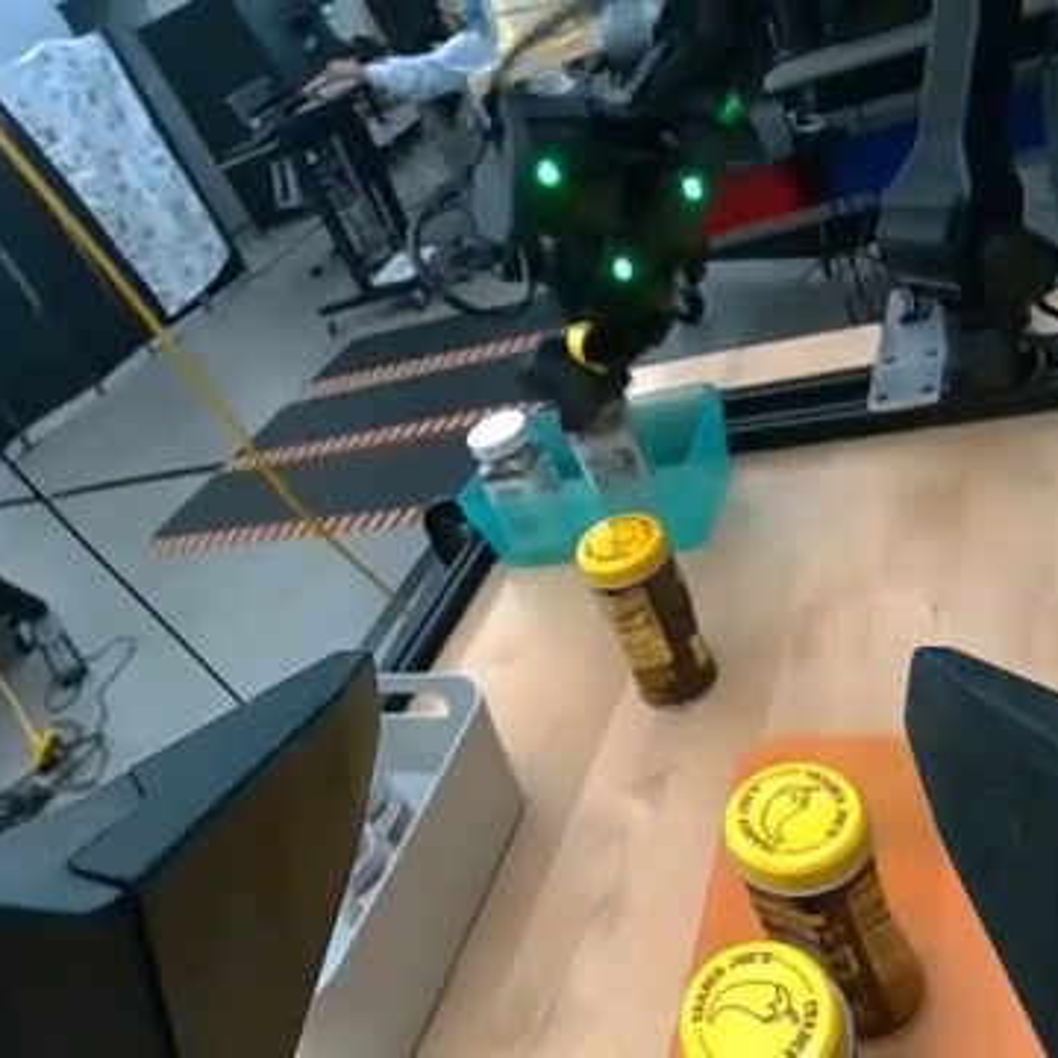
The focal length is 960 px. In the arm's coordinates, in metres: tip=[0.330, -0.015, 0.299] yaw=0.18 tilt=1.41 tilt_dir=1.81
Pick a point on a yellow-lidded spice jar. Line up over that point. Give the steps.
Yellow-lidded spice jar: at (794, 806)
Spot straight below the gripper: below the picture
Offset right in the picture ≈ 0.012 m
Offset up in the picture ≈ 0.155 m
Picture right, in the arm's axes = (cos(yaw), sin(yaw)) = (cos(0.18), sin(0.18)) = (0.984, 0.179)
Picture up, in the arm's axes = (-sin(yaw), cos(yaw)) = (-0.179, 0.984)
Move = offset right × picture right + offset up × picture up = 0.012 × (0.984, 0.179) + 0.155 × (-0.179, 0.984) = (-0.016, 0.155) m
New position = tip + move = (0.330, -0.015) + (-0.016, 0.155) = (0.314, 0.140) m
Length of the move = √((-0.016)² + 0.155²) = 0.156 m
Lined up before the move (within 0.02 m)? 0.156 ≥ 0.02, so no
